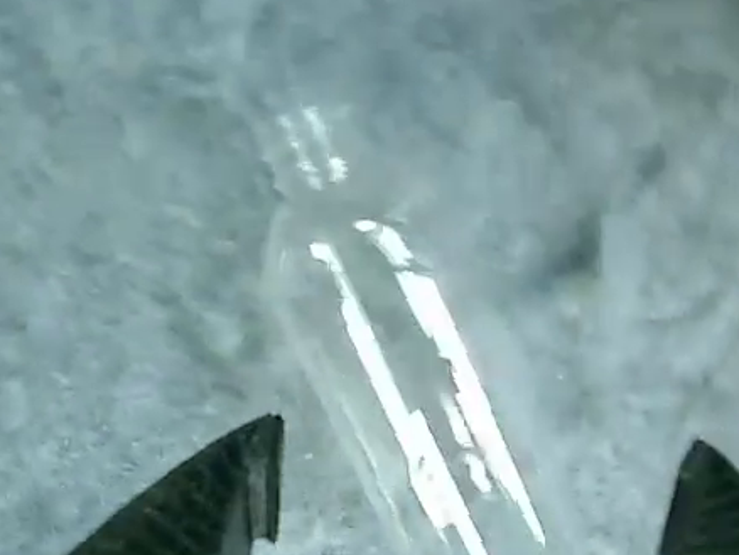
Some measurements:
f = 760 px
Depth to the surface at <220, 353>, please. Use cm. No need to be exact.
18 centimeters.
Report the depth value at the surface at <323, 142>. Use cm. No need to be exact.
17 centimeters.
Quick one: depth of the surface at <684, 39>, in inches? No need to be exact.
6 inches.
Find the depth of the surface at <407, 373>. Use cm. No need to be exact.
18 centimeters.
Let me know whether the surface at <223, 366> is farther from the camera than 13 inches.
No.
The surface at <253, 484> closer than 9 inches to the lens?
Yes.
